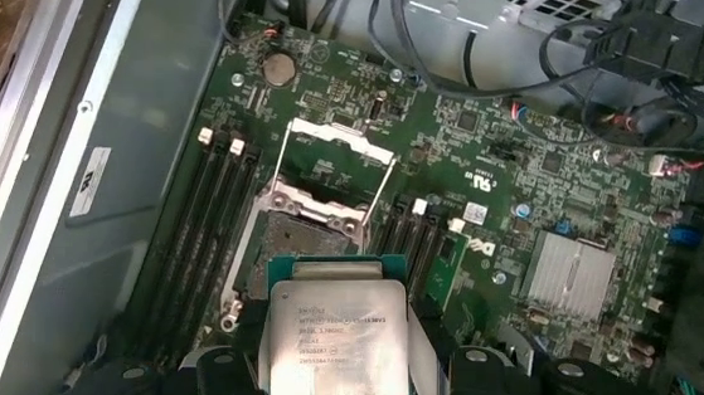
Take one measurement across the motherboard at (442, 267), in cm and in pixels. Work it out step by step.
Actual span ≈ 30.9 cm
Opposite edges: (178, 177), (655, 340)
Span in the image = √((655 − 178)² + (340 − 177)²) = 504 px
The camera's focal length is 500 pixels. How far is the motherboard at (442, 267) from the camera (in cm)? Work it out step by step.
Depth = focal length × actual span / span in the image = 500 × 30.9 / 504 = 30.7 cm
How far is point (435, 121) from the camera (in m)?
0.315
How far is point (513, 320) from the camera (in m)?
0.305
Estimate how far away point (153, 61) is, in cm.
23.0
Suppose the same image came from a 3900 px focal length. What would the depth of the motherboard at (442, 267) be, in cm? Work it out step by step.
Depth = focal length × actual span / span in the image = 3900 × 30.9 / 504 = 239.1 cm
